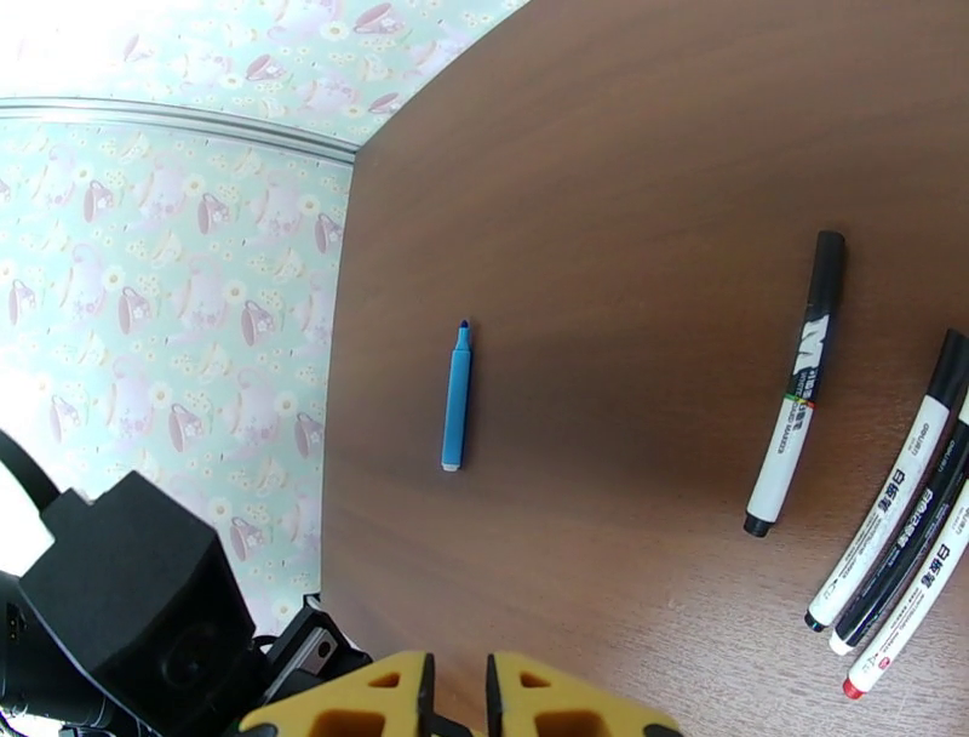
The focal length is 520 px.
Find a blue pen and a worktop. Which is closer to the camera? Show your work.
Blue pen: pixel (457, 394), depth ≈ 41.1 cm
Worktop: pixel (606, 183), depth ≈ 30.6 cm
Depths: 30.6 < 41.1
Answer: worktop
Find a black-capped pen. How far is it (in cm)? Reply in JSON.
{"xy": [793, 389], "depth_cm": 19.1}
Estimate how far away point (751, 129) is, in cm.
21.5
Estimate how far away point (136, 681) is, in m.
0.066
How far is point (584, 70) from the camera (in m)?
0.322
